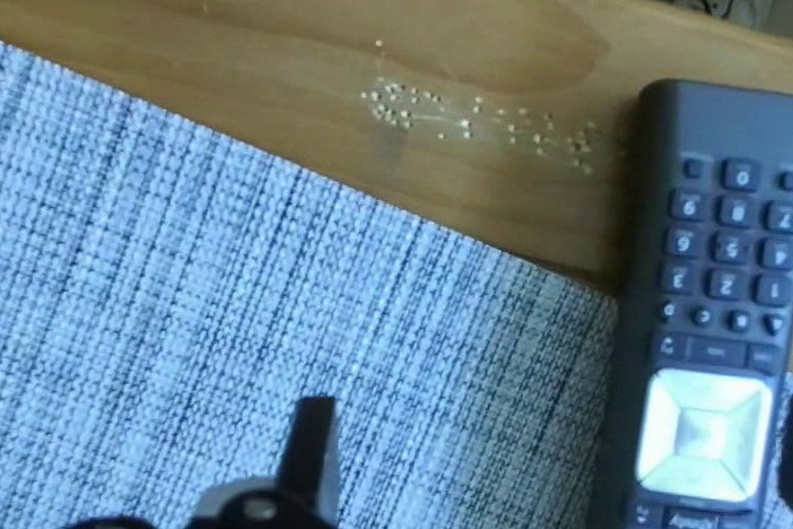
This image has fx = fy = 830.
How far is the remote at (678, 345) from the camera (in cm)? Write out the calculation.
Real size ≈ 4.5 cm
Endpoints: (616, 337), (787, 359)
Size in the image = √((787 - 616)² + (359 - 337)²) = 172 px
Depth = focal length · real size / size in the image = 830 · 4.5 / 172 = 21.7 cm
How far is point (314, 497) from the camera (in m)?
0.125
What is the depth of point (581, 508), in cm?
25.6
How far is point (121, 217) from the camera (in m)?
0.247
